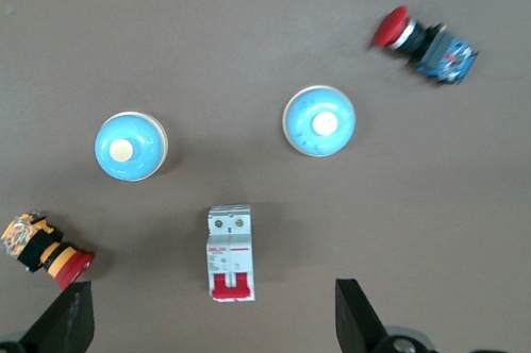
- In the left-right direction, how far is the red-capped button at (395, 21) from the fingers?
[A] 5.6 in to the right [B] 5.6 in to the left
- [A] 5.6 in to the right
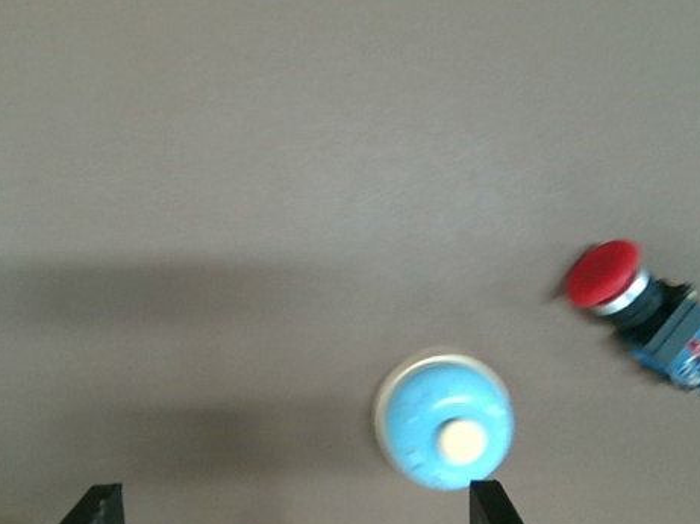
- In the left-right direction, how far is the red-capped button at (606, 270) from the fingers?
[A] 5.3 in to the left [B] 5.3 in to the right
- [B] 5.3 in to the right
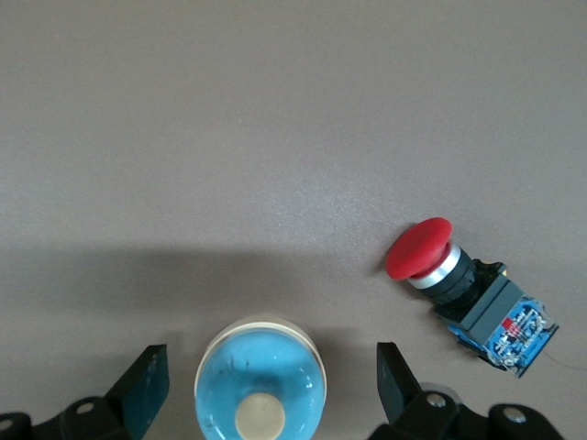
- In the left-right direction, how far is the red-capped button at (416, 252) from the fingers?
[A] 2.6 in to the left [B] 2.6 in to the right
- [B] 2.6 in to the right
